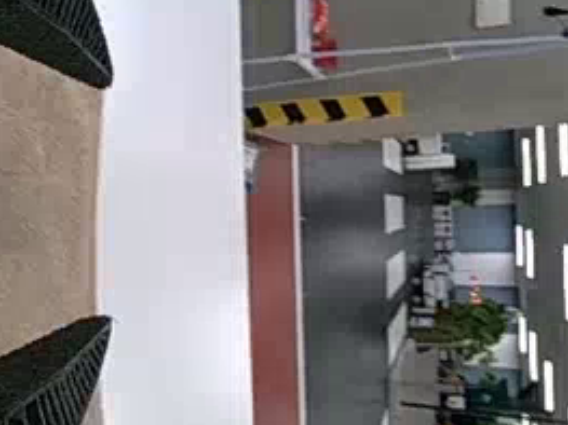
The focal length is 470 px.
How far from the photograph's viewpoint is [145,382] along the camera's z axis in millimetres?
348

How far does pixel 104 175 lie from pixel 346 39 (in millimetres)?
1891

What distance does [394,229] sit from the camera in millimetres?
7157

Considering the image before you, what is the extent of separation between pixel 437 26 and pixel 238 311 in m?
1.772

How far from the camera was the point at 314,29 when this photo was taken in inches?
71.73

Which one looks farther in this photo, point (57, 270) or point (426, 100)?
point (426, 100)

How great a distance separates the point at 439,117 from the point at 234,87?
1.848 m

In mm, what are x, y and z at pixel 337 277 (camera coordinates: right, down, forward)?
(481, 572, 4153)

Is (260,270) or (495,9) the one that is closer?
(495,9)

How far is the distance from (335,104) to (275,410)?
76.35 inches

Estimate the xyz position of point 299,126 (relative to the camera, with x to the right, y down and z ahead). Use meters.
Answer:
(0.073, -0.411, 2.211)

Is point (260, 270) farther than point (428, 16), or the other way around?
point (260, 270)

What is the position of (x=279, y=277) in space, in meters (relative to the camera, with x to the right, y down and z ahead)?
(-0.024, 0.407, 2.969)

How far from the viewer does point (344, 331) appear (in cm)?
432.0

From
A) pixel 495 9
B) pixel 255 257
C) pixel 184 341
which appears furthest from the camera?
pixel 255 257

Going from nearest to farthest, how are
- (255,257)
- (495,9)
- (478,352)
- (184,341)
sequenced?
(184,341) → (495,9) → (255,257) → (478,352)

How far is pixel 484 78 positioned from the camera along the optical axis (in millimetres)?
1818

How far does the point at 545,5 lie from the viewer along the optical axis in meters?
1.726

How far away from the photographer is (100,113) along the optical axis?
306 mm

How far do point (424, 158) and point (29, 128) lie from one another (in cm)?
899.0

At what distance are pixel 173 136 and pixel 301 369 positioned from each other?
3.146 m

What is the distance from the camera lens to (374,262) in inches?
224.36

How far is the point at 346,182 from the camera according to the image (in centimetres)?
450.3
